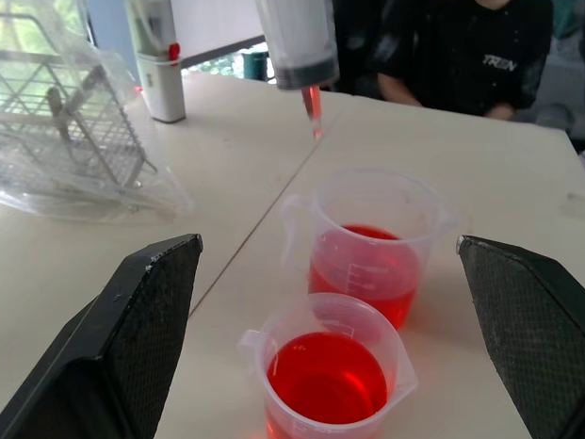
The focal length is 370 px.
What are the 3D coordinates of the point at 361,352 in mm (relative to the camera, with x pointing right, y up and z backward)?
(42, -81, -225)

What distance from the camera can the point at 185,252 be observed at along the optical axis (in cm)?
8.9

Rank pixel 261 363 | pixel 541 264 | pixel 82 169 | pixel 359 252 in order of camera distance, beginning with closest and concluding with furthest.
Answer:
pixel 541 264 → pixel 261 363 → pixel 359 252 → pixel 82 169

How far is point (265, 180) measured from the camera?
1.561ft

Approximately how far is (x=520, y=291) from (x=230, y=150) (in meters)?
0.494

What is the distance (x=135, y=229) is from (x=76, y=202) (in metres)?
0.067

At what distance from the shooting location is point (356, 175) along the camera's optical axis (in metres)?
0.304

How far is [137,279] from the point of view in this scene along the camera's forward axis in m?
0.069

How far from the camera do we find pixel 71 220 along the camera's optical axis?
15.35 inches

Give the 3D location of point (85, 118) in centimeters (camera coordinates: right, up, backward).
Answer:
(-18.4, 9.0, -32.7)

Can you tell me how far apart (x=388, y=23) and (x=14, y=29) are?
96.4 cm

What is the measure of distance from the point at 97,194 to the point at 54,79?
0.369ft

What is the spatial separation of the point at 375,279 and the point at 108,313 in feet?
0.706

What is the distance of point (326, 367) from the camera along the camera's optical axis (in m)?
0.233

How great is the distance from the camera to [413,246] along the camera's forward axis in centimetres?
24.7

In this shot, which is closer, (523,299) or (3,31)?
(523,299)

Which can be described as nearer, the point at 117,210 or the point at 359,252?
the point at 359,252

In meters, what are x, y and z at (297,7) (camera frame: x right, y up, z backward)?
(0.002, 0.111, -0.192)

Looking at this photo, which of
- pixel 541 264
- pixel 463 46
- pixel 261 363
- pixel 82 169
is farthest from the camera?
pixel 463 46

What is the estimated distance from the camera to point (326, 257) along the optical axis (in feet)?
0.862

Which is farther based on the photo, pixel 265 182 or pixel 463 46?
pixel 463 46

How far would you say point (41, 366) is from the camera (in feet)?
0.181

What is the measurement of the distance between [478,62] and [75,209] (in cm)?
100.5
